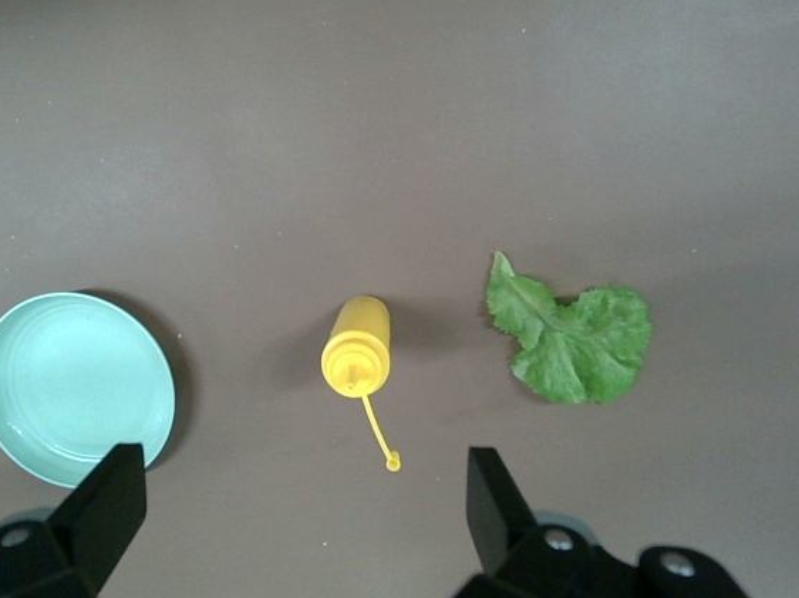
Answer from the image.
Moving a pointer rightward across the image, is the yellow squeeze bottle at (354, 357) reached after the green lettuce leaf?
no
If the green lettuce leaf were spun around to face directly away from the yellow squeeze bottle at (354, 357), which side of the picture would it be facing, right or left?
right
